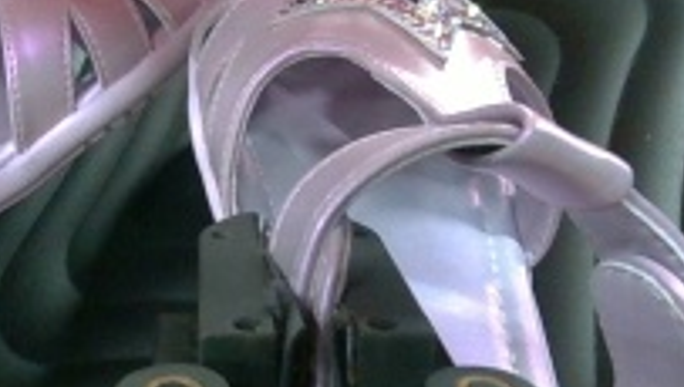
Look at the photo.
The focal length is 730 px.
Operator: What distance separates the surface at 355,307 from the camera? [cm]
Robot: 9 cm
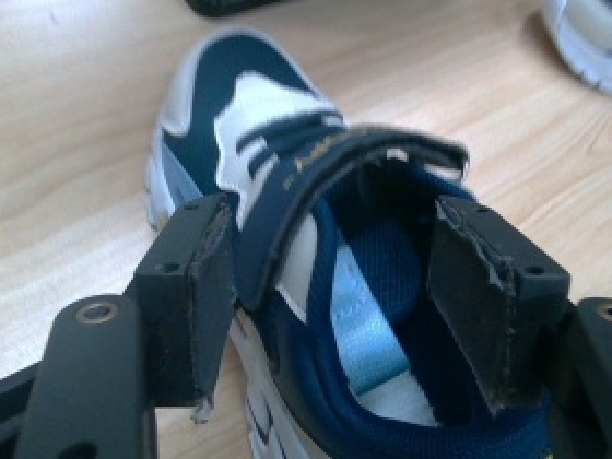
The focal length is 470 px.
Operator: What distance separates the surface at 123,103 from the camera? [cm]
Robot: 23 cm
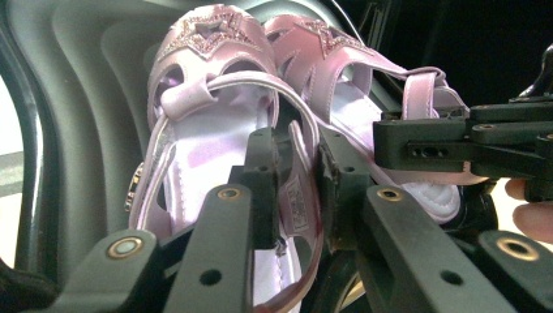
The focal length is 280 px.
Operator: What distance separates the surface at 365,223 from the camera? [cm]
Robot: 7 cm
